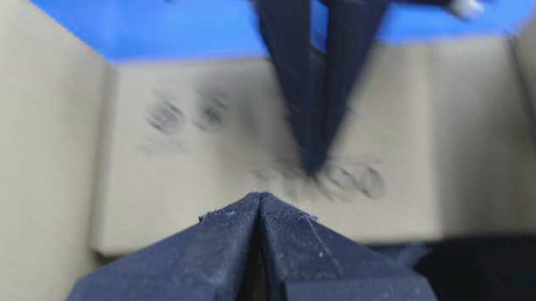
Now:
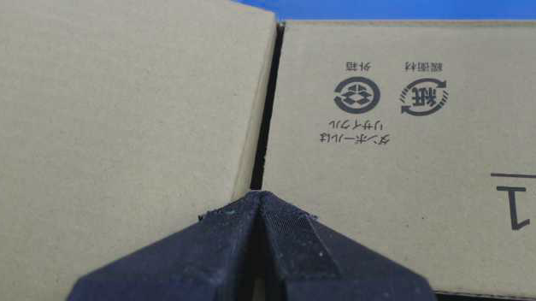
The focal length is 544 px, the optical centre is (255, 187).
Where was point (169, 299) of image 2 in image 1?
on the gripper
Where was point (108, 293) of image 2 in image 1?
on the gripper
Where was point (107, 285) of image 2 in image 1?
on the gripper
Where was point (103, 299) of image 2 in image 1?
on the gripper
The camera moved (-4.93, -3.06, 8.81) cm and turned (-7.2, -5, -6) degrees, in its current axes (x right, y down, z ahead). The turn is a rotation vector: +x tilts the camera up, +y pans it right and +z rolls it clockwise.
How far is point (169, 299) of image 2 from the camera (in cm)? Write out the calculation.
Match in image 1: it moves with the camera, so can't triangulate
Depth by eye: about 7.2 cm
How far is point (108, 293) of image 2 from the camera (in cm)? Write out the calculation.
Match in image 1: it moves with the camera, so can't triangulate
Depth by eye: about 7.4 cm
